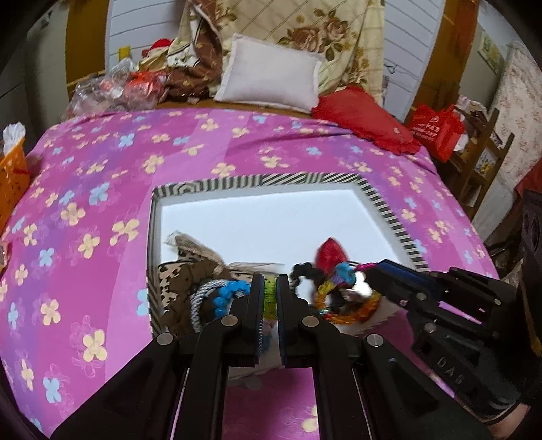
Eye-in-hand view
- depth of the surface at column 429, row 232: 337 mm
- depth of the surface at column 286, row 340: 72 mm
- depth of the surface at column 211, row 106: 634 mm
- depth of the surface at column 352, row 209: 322 mm
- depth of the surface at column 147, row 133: 384 mm
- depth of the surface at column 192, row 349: 65 mm
